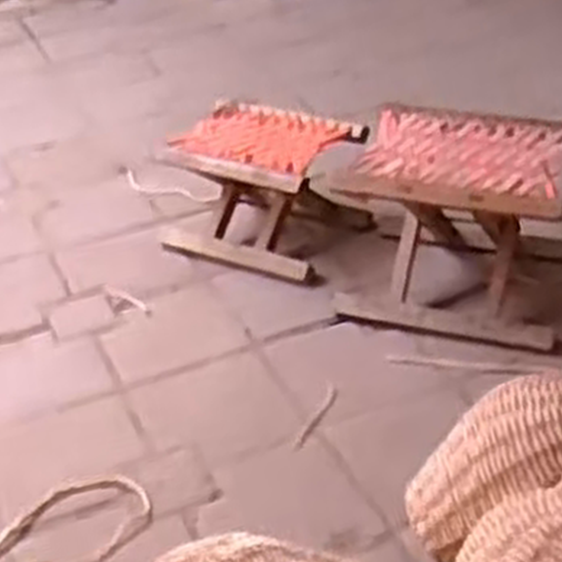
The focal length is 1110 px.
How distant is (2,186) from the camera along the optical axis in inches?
84.45

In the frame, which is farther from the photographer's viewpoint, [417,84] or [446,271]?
[417,84]

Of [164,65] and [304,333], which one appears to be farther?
[164,65]

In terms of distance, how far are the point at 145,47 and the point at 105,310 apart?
1193 millimetres

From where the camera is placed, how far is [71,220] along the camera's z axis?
1.997 metres

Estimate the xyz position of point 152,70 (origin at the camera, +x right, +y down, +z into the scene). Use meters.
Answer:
(-0.304, -0.500, 2.608)

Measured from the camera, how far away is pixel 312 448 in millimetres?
1439

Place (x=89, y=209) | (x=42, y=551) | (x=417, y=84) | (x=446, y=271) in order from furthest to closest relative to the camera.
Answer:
(x=417, y=84) > (x=89, y=209) > (x=446, y=271) > (x=42, y=551)

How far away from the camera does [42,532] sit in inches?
52.27

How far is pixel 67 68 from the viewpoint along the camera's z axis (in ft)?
8.635

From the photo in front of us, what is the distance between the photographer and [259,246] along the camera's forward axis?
182.5 cm

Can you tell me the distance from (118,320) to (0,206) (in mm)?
488

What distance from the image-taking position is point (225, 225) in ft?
6.147

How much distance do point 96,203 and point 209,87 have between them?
1.968 feet

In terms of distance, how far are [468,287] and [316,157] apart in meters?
0.335

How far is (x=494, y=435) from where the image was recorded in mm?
1103

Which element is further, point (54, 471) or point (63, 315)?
point (63, 315)

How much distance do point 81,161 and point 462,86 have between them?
0.930 meters

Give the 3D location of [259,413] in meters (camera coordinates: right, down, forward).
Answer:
(-0.028, 0.178, 1.500)

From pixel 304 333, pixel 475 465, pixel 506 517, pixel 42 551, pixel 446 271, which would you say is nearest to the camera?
pixel 506 517

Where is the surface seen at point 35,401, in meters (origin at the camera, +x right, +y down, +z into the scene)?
(-0.342, 0.168, 1.547)

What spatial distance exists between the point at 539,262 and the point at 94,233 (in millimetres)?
764

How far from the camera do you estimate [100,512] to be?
1.350 m
